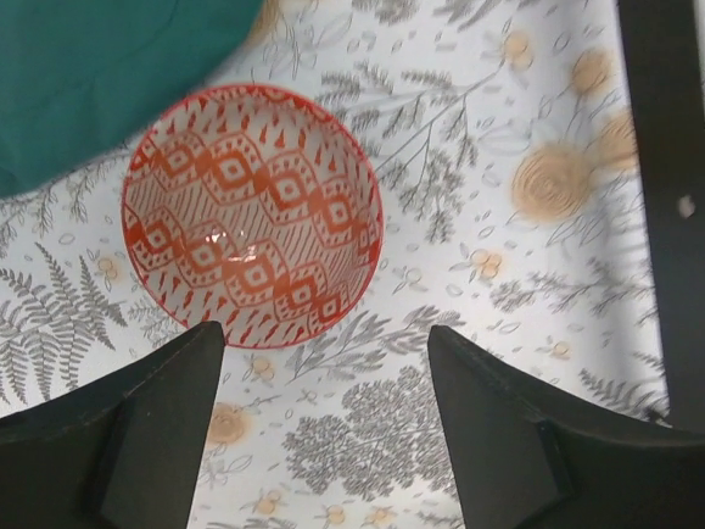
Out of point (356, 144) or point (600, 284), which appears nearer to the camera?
point (356, 144)

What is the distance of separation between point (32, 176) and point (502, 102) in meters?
0.243

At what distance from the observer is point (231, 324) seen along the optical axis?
22.5 centimetres

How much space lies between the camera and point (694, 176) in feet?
0.803

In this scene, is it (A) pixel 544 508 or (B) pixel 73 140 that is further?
(B) pixel 73 140

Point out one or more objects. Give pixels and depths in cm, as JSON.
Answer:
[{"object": "red-orange patterned bowl", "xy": [250, 216], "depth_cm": 25.0}]

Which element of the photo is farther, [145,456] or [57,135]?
[57,135]

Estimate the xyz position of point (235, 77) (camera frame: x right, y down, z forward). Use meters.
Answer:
(-0.060, -0.096, 0.244)

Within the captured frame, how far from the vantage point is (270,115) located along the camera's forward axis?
217 millimetres

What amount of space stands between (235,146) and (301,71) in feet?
0.168

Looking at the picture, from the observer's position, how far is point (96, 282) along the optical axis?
0.278m

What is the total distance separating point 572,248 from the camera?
26.0 centimetres

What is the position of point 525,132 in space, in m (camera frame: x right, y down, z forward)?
(0.087, -0.066, 0.245)

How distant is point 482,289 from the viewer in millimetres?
268

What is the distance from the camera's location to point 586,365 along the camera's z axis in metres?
0.277

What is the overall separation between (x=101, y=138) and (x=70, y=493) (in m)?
0.217

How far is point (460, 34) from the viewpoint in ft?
0.771

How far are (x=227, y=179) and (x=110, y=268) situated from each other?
9.7 cm
